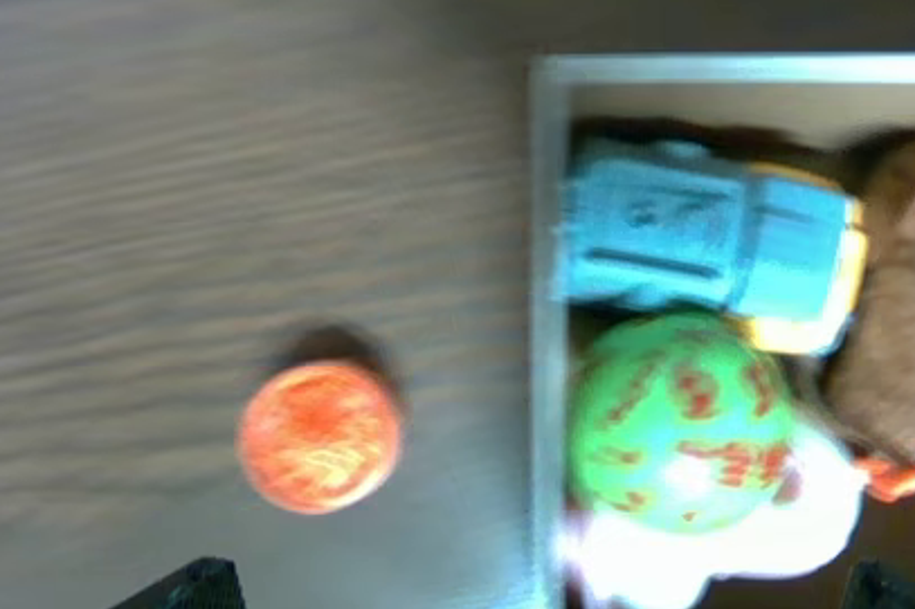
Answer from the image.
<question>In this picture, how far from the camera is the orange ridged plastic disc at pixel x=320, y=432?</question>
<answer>I'd say 25.5 cm.</answer>
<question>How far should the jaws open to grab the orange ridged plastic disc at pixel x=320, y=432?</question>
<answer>Somewhere near 5.7 cm.</answer>
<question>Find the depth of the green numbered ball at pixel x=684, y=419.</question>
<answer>Depth: 18.7 cm.</answer>
